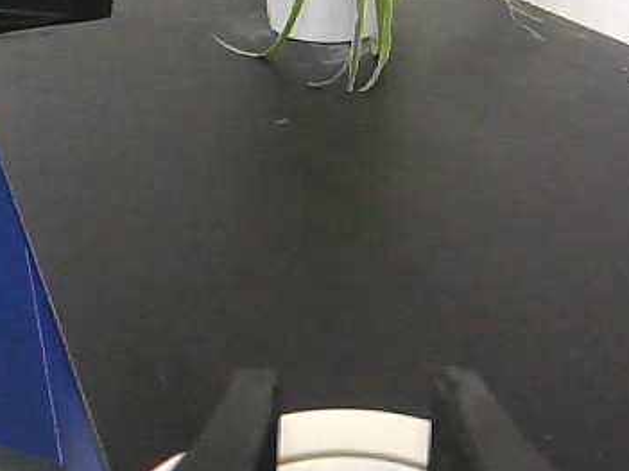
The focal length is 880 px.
Could you tell me how far apart the spot at column 511, row 81 and the spot at column 4, row 165 really are in metres? Leave out the unit.
0.542
How far is it from the spot at column 491, row 332 over to the spot at column 432, row 214 in metres? Leave out the unit.
0.164
Checking: how far is the spot at column 429, row 271 from my camera right now in metres? Leave out the unit.
0.650
How far is the spot at column 622, row 18 from me, looking through this camera in metres? Leave out the unit.
1.088
Who is nearer to the camera, the spot at column 511, row 81 or the spot at column 491, row 332?
spot at column 491, row 332
How much distance separates the camera from the spot at column 432, row 214 in metres? Leave out the unit.
0.727
Who is nearer to the camera, the spot at column 370, row 45 or the spot at column 4, row 165?
spot at column 4, row 165
